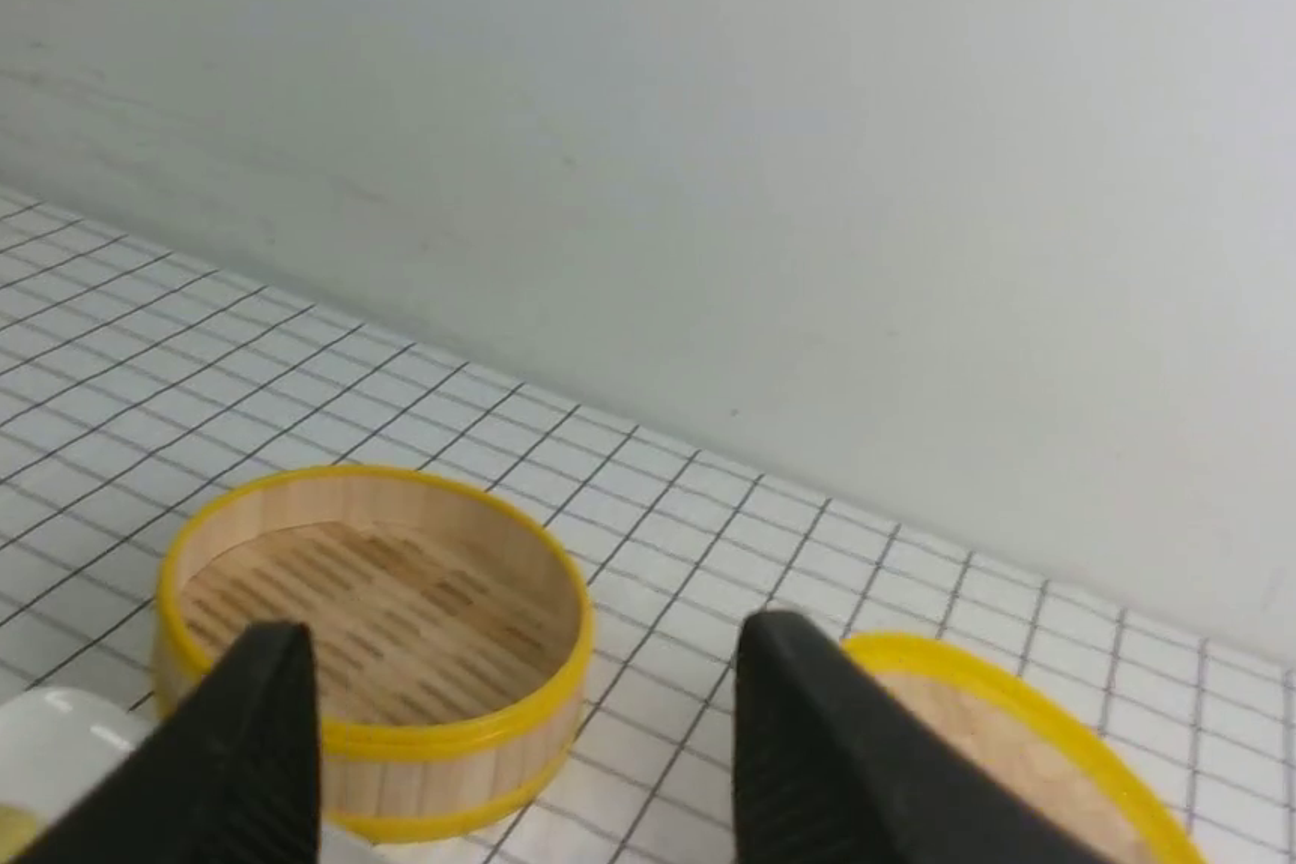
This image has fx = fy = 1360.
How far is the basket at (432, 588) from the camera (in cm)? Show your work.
Real size: about 23.2 cm
Edge pixels: (192, 518), (566, 754)
Size in the image = sqrt((566 - 192)^2 + (754 - 518)^2) = 442 px
Distance from the camera = focal length * real size / size in the image = 1360 * 23.2 / 442 = 71.4 cm
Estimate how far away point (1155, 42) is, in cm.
74.5
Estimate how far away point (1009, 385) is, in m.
0.868
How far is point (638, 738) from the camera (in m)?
0.717
